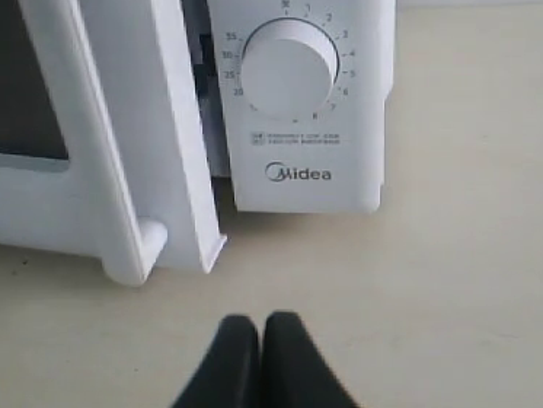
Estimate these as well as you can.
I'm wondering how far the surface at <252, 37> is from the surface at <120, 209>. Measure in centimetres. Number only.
10.1

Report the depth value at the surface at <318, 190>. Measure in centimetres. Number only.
38.2

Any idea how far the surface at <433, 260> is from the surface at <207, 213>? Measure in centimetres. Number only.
12.2

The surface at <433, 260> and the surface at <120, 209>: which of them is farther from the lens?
surface at <433, 260>

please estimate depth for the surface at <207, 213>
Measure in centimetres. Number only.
36.9

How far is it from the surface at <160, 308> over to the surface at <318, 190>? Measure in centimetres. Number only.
10.3

